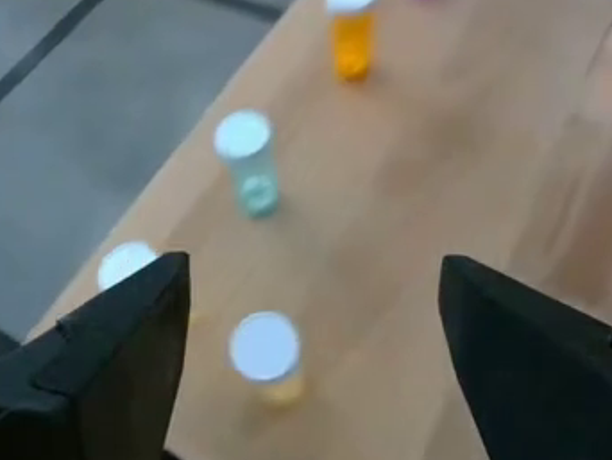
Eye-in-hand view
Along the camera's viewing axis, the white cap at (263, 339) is 22.1 centimeters out.
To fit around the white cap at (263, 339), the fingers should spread 2.7 centimeters.
